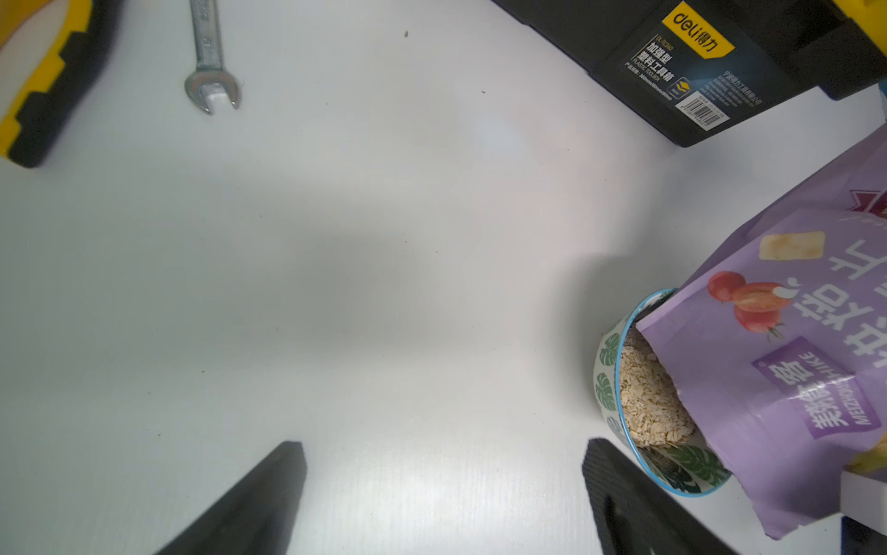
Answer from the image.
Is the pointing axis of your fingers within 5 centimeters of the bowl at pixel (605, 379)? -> No
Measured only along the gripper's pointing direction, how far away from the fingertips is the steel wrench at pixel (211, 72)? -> Around 15.3 centimeters
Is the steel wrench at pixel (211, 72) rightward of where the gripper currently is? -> No
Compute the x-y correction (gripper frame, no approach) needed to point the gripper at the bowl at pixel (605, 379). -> Right by 10.8 centimeters and down by 6.2 centimeters
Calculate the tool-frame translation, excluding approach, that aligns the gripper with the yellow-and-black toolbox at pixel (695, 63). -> Right by 20.0 centimeters and up by 11.8 centimeters
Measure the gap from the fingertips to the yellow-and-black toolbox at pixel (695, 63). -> Around 32.4 centimeters
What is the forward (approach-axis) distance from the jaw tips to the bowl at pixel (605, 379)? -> Around 9.2 centimeters
